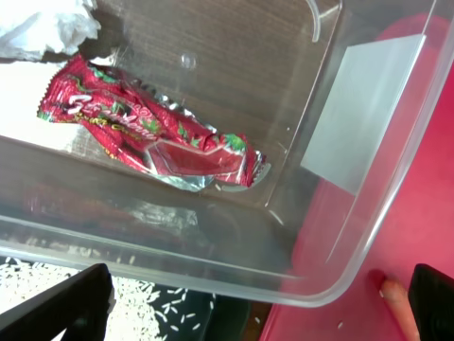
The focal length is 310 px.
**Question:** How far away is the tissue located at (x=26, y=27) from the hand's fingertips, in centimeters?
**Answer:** Roughly 15.9 centimeters

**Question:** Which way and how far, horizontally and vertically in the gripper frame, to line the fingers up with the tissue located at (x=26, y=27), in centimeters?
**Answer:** Left 11.2 centimeters, up 7.0 centimeters

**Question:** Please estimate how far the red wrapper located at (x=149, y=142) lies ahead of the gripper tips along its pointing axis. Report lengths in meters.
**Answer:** Roughly 0.101 meters

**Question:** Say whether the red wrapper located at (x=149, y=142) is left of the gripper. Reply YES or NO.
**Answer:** YES

